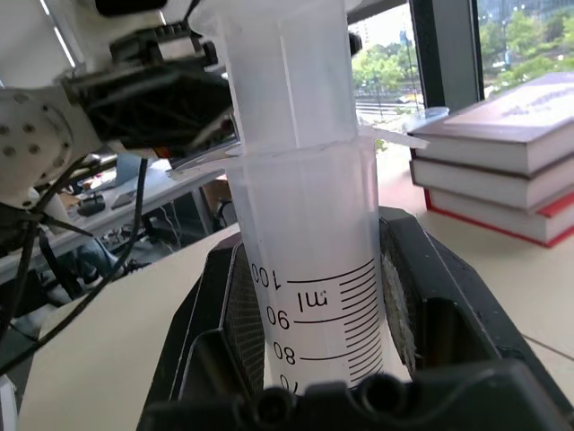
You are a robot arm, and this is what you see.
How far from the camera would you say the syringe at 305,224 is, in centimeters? 7.4 centimeters.
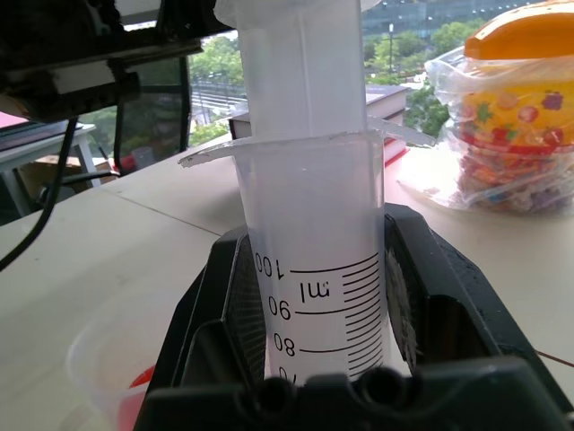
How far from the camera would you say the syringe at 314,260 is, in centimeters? 7.8 centimeters.
